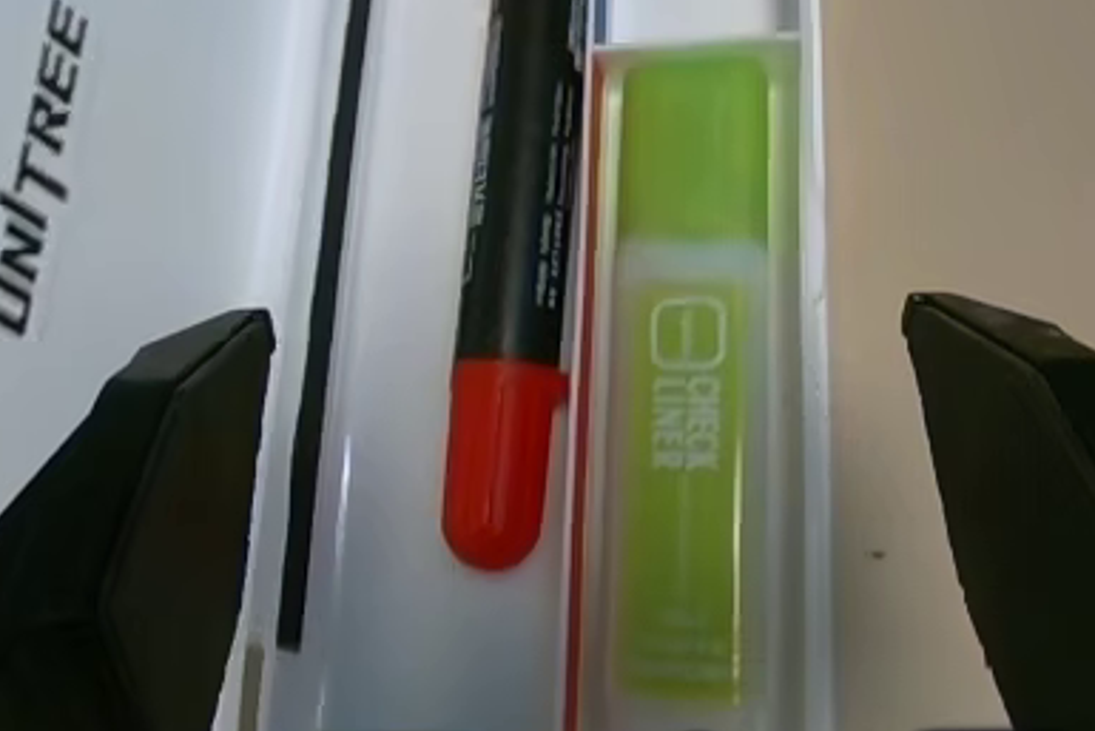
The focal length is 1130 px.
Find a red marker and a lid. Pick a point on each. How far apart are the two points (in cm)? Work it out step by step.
Red marker: at (519, 223), depth ≈ 18.8 cm
Lid: at (695, 109), depth ≈ 19.1 cm
Difference across the image ≈ 3.6 cm
Depth difference = 19.1 − 18.8 = 0.3 cm
Total distance = √(difference across the image² + depth difference²) = √(3.6² + 0.3²) = 3.6 cm
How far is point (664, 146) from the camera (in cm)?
18.9
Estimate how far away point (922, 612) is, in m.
0.170
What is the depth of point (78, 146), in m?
0.171
